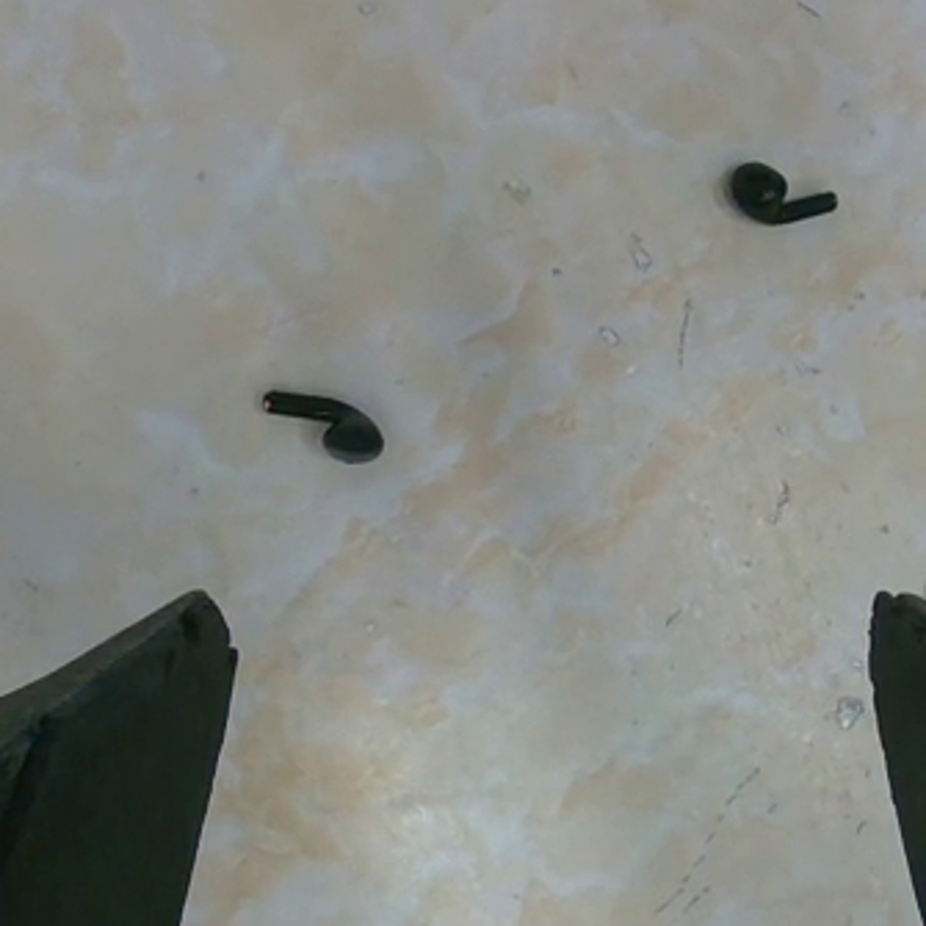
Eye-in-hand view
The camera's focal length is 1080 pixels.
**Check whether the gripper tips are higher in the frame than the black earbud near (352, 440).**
No

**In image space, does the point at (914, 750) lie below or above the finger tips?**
Below

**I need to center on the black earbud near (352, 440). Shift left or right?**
Left

